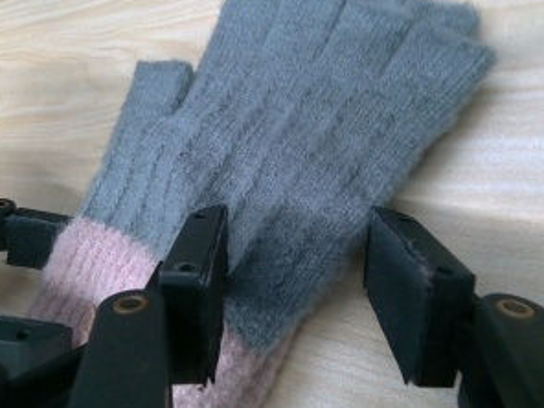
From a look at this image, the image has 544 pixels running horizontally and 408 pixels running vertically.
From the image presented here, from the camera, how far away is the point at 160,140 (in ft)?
0.449

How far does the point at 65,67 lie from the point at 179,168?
5.52 inches

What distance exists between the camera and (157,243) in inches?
4.64

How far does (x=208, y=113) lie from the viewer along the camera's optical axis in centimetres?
13.7

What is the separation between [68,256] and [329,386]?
0.094 meters

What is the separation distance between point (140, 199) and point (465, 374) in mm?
100

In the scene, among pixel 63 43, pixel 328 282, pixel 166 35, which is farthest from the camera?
pixel 63 43

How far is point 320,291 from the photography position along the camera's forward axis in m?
0.111

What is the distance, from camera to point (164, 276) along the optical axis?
0.069 metres

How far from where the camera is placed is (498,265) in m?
0.102

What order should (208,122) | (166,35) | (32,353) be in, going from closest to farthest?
(32,353), (208,122), (166,35)

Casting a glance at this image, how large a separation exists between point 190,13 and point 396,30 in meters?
0.103

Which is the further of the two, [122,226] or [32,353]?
[122,226]

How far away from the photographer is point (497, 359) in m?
0.057

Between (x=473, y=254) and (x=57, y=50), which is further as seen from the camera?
(x=57, y=50)

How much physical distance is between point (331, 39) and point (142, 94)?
73mm

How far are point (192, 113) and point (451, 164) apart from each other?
8.5 cm

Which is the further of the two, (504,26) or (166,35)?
(166,35)

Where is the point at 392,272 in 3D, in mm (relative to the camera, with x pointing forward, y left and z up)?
(81, -24, -14)

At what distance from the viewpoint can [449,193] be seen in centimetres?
11.1

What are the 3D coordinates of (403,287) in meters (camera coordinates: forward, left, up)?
(0.076, -0.025, -0.016)

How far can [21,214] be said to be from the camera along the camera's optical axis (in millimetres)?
150

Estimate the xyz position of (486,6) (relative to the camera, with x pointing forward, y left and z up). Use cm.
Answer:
(11.8, -6.2, 5.7)
